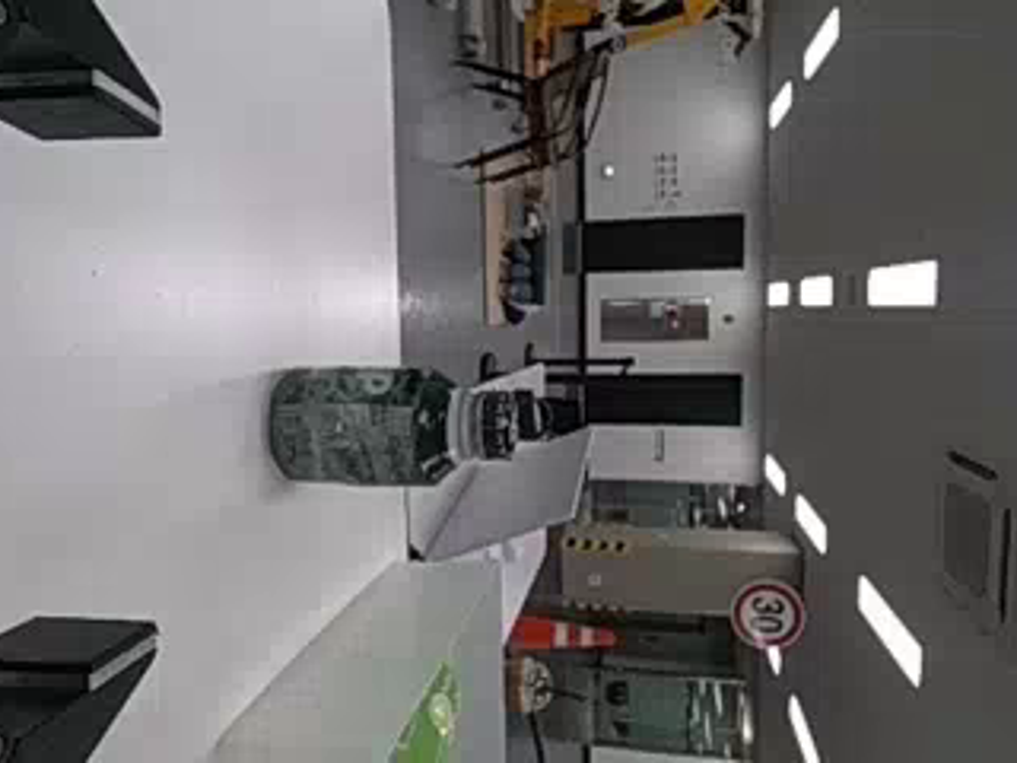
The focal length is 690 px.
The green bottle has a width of 0.062 m.
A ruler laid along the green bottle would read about 0.133 m.
